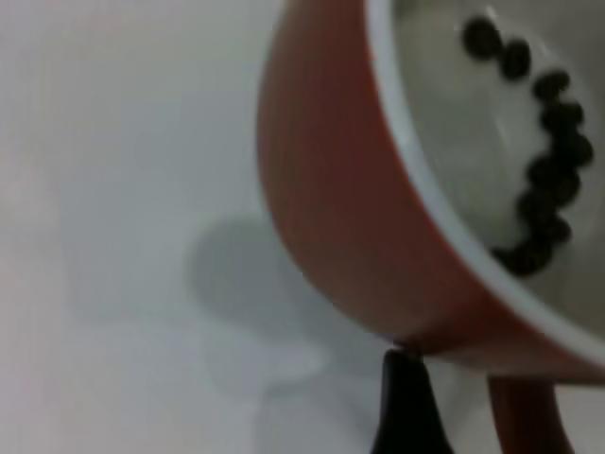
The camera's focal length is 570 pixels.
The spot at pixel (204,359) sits 6 in from the camera.
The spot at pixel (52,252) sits 6 in from the camera.
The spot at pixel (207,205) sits 6 in from the camera.
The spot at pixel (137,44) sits 6 in from the camera.
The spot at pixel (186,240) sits 6 in from the camera.
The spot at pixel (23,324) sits 5 in from the camera.
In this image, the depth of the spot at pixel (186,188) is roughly 6 in.
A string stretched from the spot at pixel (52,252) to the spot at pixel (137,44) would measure 2 in.
